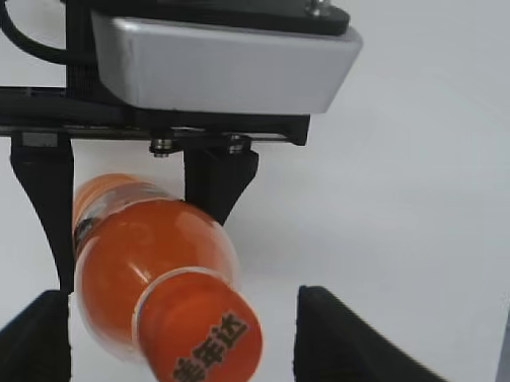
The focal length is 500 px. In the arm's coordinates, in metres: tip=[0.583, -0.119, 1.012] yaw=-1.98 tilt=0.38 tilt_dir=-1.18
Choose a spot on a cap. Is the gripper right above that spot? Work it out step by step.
Cap: pixel (200, 331)
Where the gripper would land: (184, 325)
Gap right in the picture ~ 0.003 m
Gap up in the picture ~ -0.003 m
Picture right, in the arm's axes = (cos(yaw), sin(yaw)) = (cos(-1.98), sin(-1.98)) = (-0.398, -0.917)
Picture up, in the arm's axes = (-sin(yaw), cos(yaw)) = (0.917, -0.398)
Move = gap right * picture right + gap up * picture up = 0.003 * (-0.398, -0.917) + (-0.003) * (0.917, -0.398) = (-0.004, -0.002) m
Target = tip + move = (0.583, -0.119) + (-0.004, -0.002) = (0.579, -0.121) m
Length of the move = sqrt((-0.004)**2 + (-0.002)**2) = 0.004 m
Lined up (within 0.02 m)? 0.004 < 0.02, so yes
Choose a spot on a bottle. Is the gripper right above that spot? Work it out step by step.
Bottle: pixel (159, 299)
Where the gripper would land: (184, 325)
Gap right in the picture ~ -0.005 m
Gap up in the picture ~ 0.004 m
Picture right, in the arm's axes = (cos(yaw), sin(yaw)) = (cos(-1.98), sin(-1.98)) = (-0.398, -0.917)
Picture up, in the arm's axes = (-sin(yaw), cos(yaw)) = (0.917, -0.398)
Move = gap right * picture right + gap up * picture up = -0.005 * (-0.398, -0.917) + 0.004 * (0.917, -0.398) = (0.006, 0.003) m
Target = tip + move = (0.583, -0.119) + (0.006, 0.003) = (0.589, -0.116) m
Length of the move = sqrt(0.006**2 + 0.003**2) = 0.007 m
Lined up (within 0.02 m)? 0.007 < 0.02, so yes
